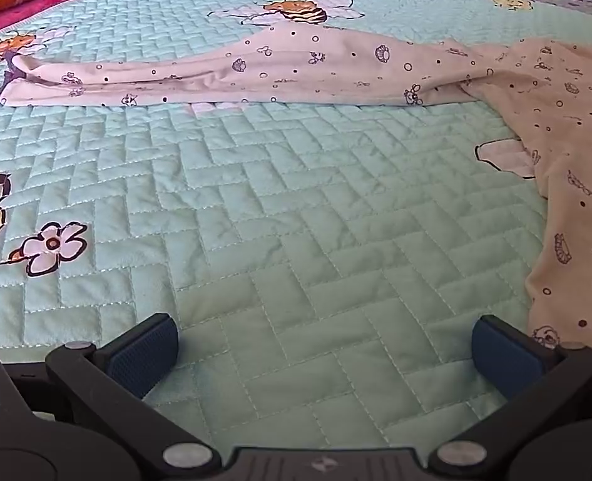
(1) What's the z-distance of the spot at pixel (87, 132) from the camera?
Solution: 0.26 meters.
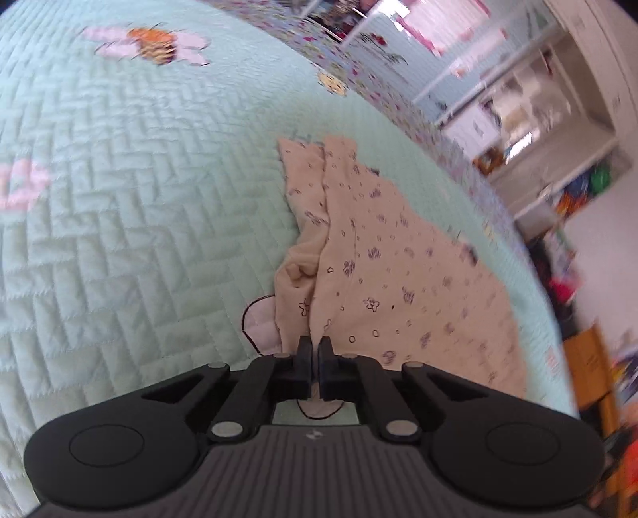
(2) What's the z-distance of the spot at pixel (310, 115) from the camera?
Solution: 0.33 meters.
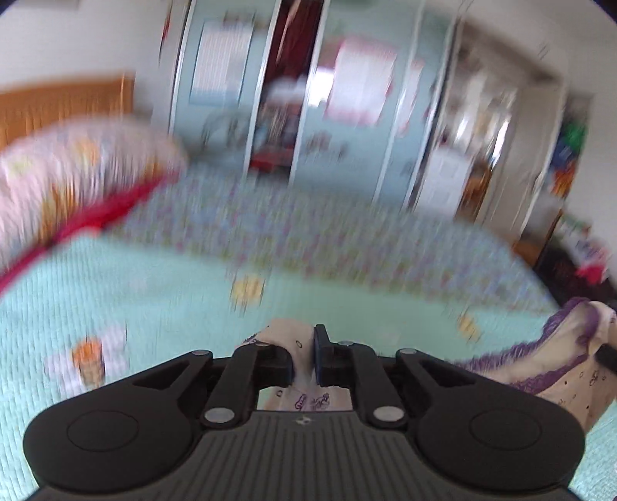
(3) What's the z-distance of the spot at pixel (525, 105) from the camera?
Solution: 1.92 meters.
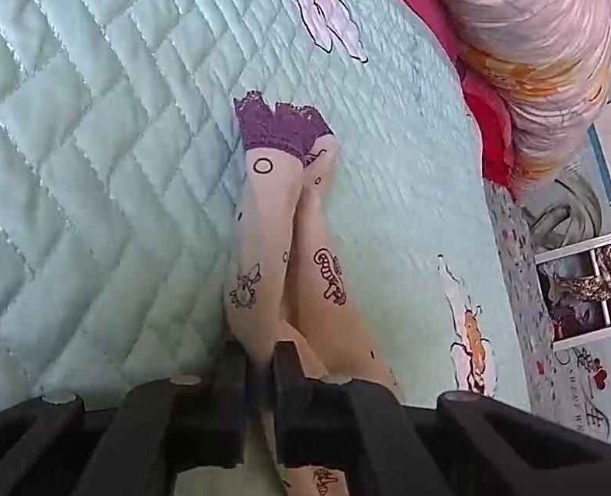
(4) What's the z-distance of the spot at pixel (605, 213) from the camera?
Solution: 2.16 meters.
